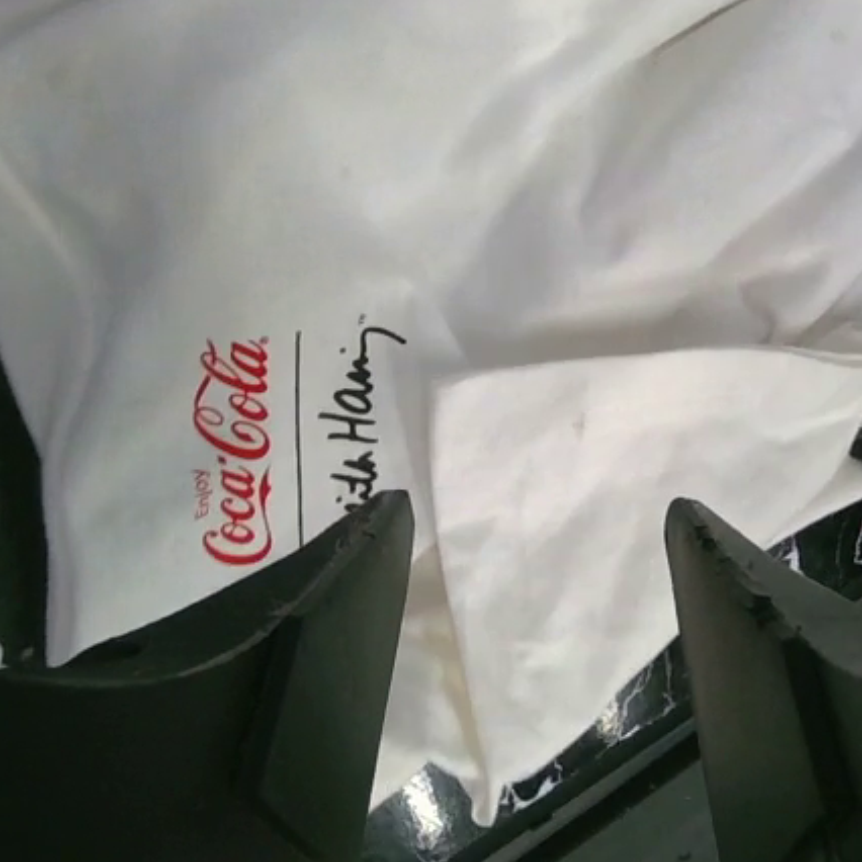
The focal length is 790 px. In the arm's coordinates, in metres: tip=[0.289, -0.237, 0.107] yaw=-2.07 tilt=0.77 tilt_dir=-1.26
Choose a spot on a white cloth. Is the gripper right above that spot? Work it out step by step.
White cloth: pixel (549, 227)
Where the gripper would land: (402, 423)
Offset right in the picture ≈ 0.038 m
Offset up in the picture ≈ 0.047 m
Picture right, in the arm's axes = (cos(yaw), sin(yaw)) = (cos(-2.07), sin(-2.07)) = (-0.479, -0.878)
Picture up, in the arm's axes = (-sin(yaw), cos(yaw)) = (0.878, -0.479)
Move = offset right × picture right + offset up × picture up = 0.038 × (-0.479, -0.878) + 0.047 × (0.878, -0.479) = (0.023, -0.056) m
Target = tip + move = (0.289, -0.237) + (0.023, -0.056) = (0.312, -0.293) m
Distance to move = √(0.023² + (-0.056)²) = 0.061 m
Lined up (within 0.02 m)? 0.061 ≥ 0.02, so no
